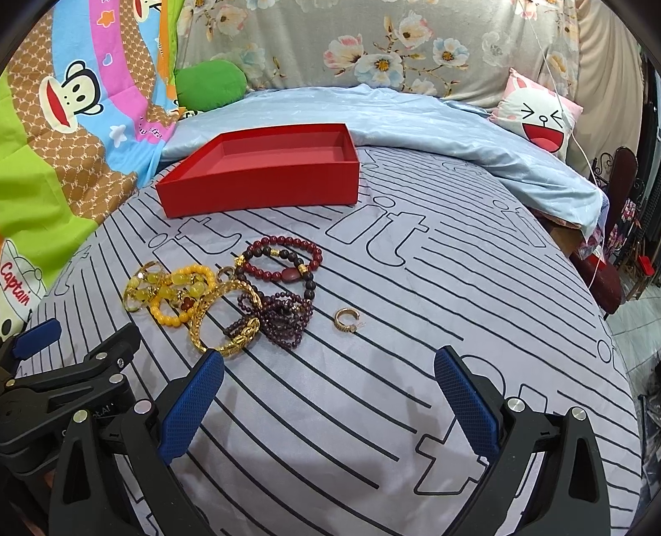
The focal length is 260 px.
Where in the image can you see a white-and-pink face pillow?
[534,116]

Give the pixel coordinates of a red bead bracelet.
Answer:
[282, 263]

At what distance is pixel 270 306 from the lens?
0.550 ft

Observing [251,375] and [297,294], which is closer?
[251,375]

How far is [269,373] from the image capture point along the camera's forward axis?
14.6 centimetres

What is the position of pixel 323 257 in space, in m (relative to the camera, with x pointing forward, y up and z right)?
(0.222, 0.009, -0.006)

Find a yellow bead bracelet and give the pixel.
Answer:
(181, 295)

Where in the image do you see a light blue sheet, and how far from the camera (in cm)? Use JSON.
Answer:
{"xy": [412, 122], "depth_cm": 53.5}

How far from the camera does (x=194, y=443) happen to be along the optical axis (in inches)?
4.22

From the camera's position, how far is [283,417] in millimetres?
125

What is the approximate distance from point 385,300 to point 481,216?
0.188 meters

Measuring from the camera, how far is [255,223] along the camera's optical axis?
262mm

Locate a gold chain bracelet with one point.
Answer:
(225, 318)

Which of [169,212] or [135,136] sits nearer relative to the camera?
[169,212]

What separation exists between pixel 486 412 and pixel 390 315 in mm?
115

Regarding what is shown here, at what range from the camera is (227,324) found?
0.172 metres

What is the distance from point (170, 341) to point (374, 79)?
1265 millimetres

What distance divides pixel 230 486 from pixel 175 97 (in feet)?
3.576

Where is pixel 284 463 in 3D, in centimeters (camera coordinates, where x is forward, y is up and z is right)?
(10.4, -9.9, -2.4)

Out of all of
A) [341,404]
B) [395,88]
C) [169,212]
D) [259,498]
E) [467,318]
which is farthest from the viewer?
[395,88]

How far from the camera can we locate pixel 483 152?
0.430 meters

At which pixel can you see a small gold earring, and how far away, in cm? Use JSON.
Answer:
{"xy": [347, 320], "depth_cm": 17.5}

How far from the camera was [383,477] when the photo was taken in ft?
0.318
